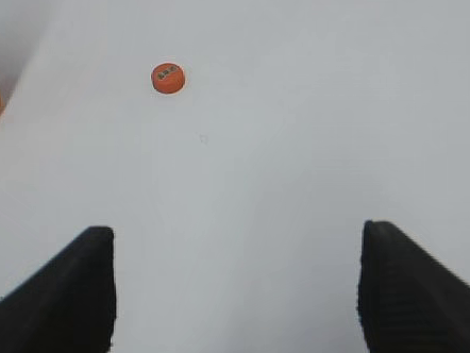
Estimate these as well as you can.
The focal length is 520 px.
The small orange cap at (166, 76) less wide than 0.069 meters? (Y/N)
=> Y
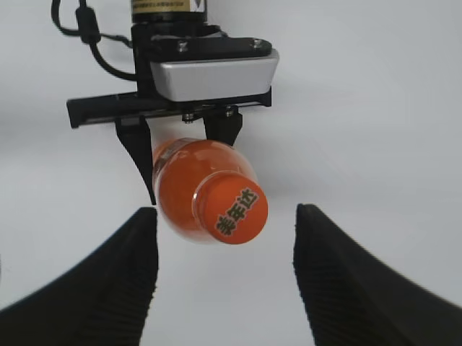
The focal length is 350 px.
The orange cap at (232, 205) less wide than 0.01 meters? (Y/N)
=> N
